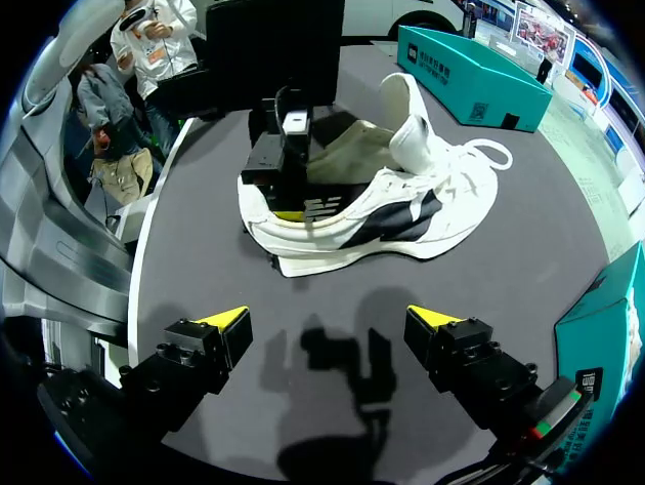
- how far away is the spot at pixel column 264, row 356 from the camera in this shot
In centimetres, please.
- About 20.5 centimetres.
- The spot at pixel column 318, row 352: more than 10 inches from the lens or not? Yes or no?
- No.
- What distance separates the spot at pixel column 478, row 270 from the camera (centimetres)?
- About 21.1 centimetres.
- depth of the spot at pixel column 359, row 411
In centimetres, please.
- About 16.8 centimetres.
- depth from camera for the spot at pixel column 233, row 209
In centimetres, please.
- About 29.1 centimetres.
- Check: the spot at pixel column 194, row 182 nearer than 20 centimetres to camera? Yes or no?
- No.
